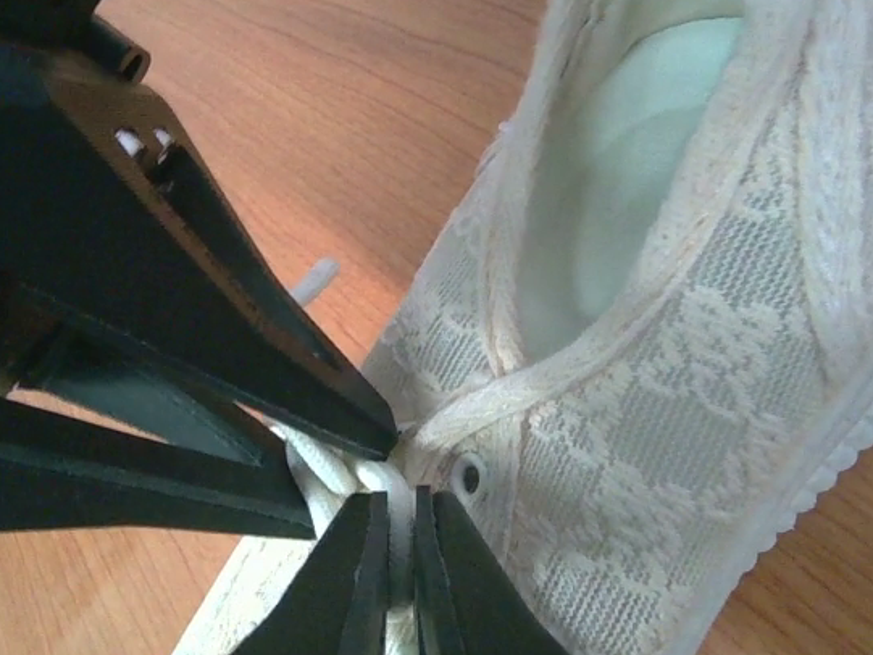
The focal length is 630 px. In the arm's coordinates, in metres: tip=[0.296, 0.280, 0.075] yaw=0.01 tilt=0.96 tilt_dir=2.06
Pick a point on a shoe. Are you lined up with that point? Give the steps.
Shoe: at (644, 346)
Spot straight below the gripper: (399, 524)
Error right in the image ≈ 0.039 m
Error up in the image ≈ 0.022 m
Image right, in the arm's axes = (cos(yaw), sin(yaw)) = (cos(0.01), sin(0.01)) = (1.000, 0.010)
Image up, in the arm's axes = (-sin(yaw), cos(yaw)) = (-0.010, 1.000)
Move = error right * image right + error up * image up = 0.039 * (1.000, 0.010) + 0.022 * (-0.010, 1.000) = (0.039, 0.022) m
Goal = tip + move = (0.296, 0.280) + (0.039, 0.022) = (0.335, 0.302) m
Distance to move = sqrt(0.039^2 + 0.022^2) = 0.045 m
Lined up (within 0.02 m)? 0.045 >= 0.02, so no
